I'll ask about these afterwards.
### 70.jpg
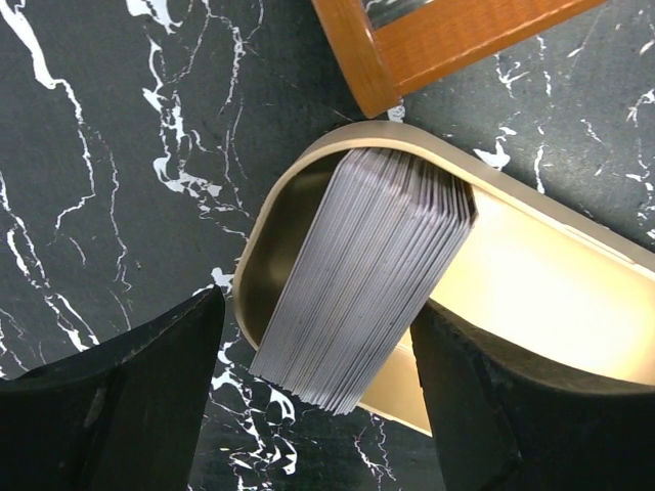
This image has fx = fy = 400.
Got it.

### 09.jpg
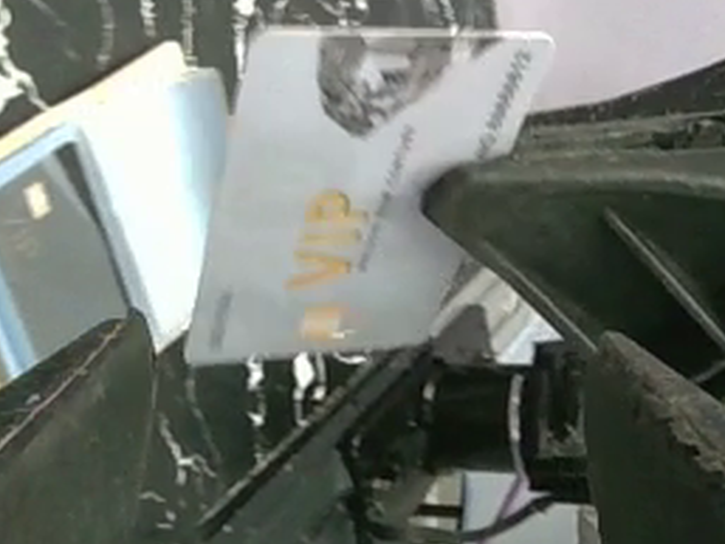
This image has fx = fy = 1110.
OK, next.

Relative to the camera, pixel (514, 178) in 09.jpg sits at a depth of 0.199 m.
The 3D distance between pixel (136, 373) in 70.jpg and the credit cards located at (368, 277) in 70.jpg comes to 0.065 m.
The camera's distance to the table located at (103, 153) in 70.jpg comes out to 0.176 m.
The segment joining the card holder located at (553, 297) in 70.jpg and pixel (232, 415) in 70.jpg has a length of 0.189 m.
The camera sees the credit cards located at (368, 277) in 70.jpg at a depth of 0.116 m.
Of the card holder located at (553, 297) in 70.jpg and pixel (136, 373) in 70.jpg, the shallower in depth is pixel (136, 373) in 70.jpg.
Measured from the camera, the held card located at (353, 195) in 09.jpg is 0.198 m away.
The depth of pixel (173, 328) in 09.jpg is 0.429 m.
